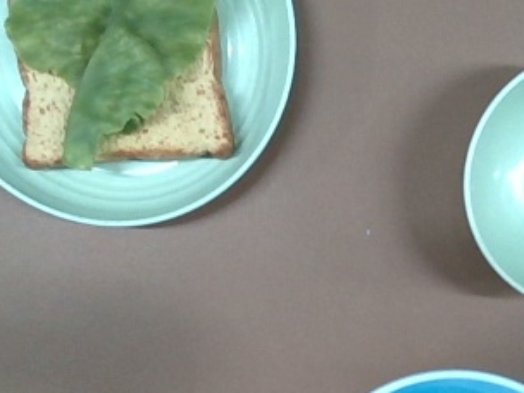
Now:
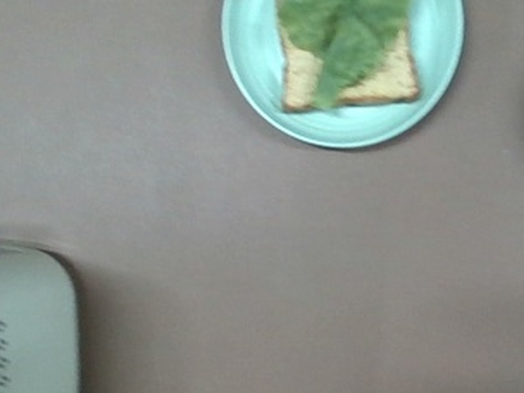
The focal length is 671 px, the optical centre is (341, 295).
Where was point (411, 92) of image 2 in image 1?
[220, 144]
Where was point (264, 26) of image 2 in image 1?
[0, 35]
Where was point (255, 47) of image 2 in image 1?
out of view
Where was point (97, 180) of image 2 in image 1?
out of view
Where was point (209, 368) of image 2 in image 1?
out of view
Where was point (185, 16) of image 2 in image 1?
out of view
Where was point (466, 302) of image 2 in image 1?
out of view
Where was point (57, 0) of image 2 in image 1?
out of view
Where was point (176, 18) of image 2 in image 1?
out of view
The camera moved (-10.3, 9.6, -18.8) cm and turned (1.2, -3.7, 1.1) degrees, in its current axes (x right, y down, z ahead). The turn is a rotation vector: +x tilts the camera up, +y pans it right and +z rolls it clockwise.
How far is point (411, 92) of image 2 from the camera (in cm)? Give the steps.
Same point in image 1: (220, 144)
Lens distortion: small
Without the rotation = (220, 144) rotated by (-1.2, 3.7, -1.1) degrees = (262, 162)
Shift in x = 262 - 411 = -149 px
Pixels from centre = 262 - 341 = -79 px
Depth = (focal length × move right - pixels from centre × move ahead) / shift = (671 × (-10.3) - (-79) × (-18.8)) / (-149) = (-6911.3 - 1485.2) / (-149) = -8396.5 / (-149) = 56.4 cm
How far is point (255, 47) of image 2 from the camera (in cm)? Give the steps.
Same point in image 1: out of view, so can't triangulate
Depth ≈ 56.9 cm
